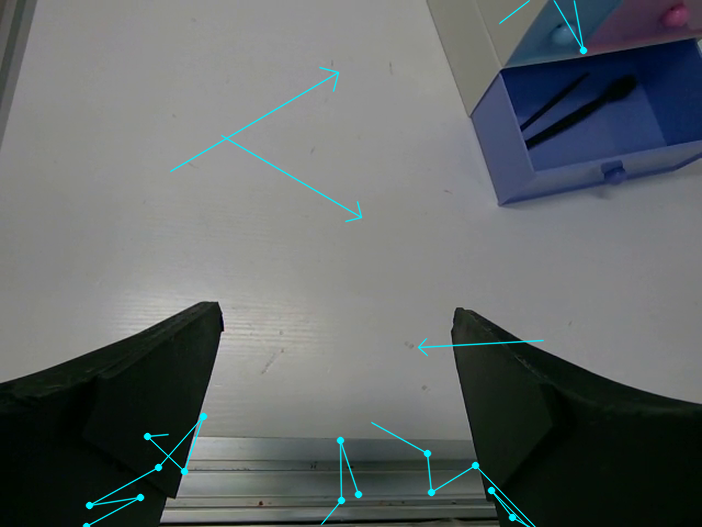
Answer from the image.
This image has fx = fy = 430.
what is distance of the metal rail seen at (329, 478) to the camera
36.7 cm
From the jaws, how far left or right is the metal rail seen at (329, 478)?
Left: 1.2 cm
